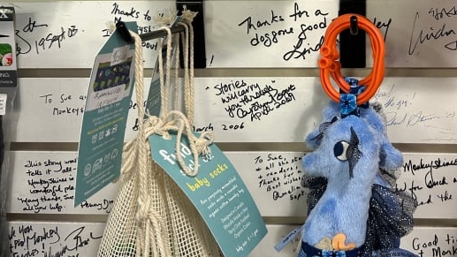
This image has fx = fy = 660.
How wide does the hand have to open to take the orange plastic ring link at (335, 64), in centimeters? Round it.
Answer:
roughly 5 centimeters
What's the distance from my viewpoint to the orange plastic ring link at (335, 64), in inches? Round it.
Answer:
roughly 21 inches
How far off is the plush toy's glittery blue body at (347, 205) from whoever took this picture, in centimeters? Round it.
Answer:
roughly 48 centimeters
